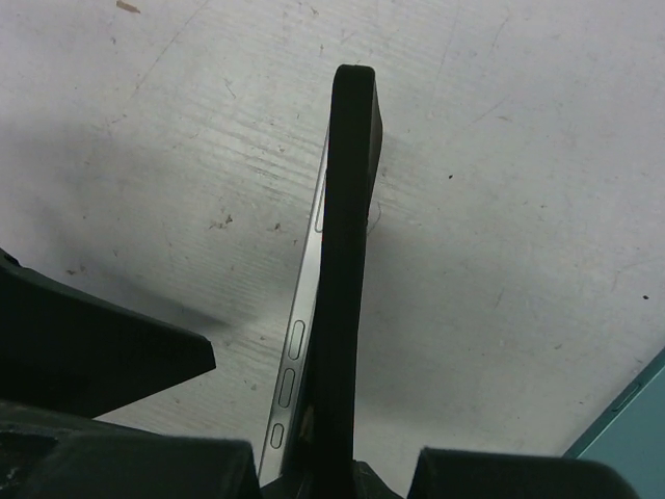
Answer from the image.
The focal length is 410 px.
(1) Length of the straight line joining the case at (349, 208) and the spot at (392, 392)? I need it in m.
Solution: 0.133 m
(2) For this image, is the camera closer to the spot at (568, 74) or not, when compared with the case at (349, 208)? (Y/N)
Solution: N
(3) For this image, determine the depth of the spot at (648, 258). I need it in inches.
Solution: 7.3 in
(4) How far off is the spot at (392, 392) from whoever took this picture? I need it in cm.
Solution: 20.6 cm
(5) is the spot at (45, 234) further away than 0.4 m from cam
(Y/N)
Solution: N
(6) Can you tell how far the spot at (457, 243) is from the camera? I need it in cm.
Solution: 18.6 cm
